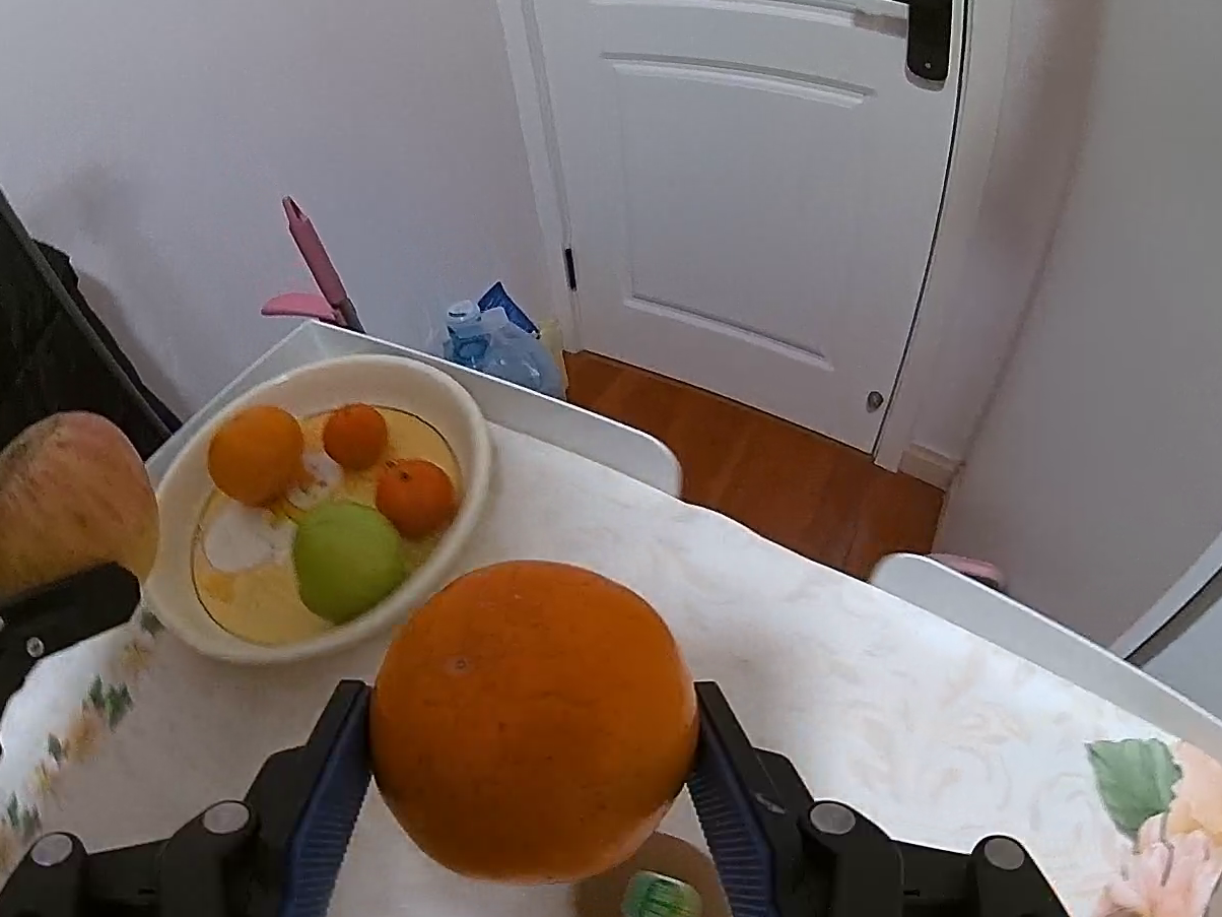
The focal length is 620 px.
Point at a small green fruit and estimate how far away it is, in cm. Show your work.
Location: (349, 552)
Edges: (335, 502), (360, 615)
Size in the image = √((360 - 335)² + (615 - 502)²) = 116 px
Real size ≈ 5.0 cm
Distance from the camera = focal length × real size / size in the image = 620 × 5.0 / 116 = 26.7 cm
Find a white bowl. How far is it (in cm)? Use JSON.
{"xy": [371, 378], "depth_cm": 35.6}
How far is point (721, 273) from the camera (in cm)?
110.8
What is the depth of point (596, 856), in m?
0.091
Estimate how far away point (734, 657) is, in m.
0.247
